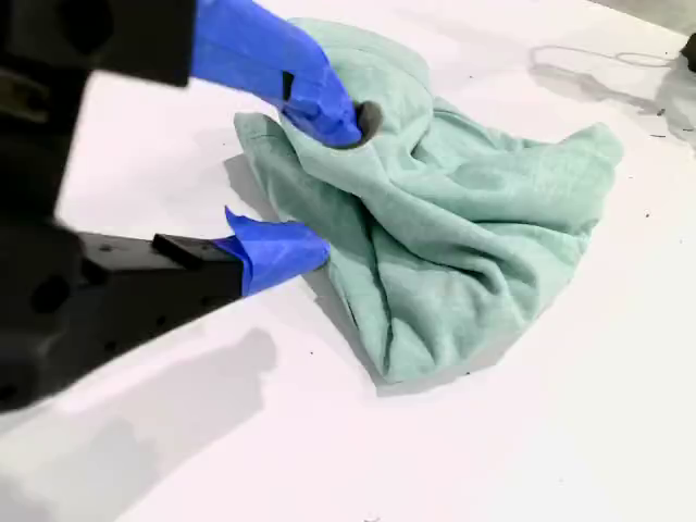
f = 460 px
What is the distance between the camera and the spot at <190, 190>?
7.3 in

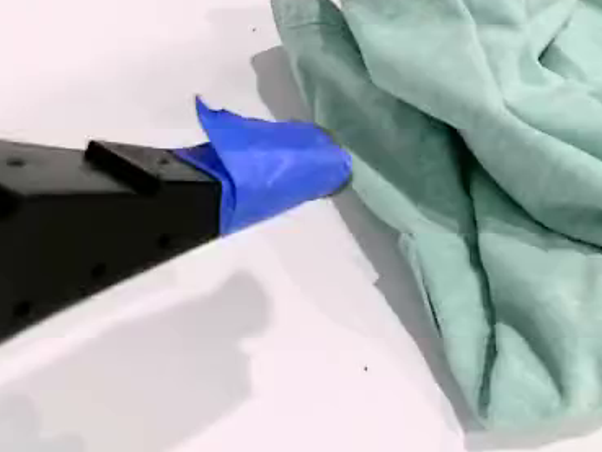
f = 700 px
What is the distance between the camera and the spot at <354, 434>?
5.1 in

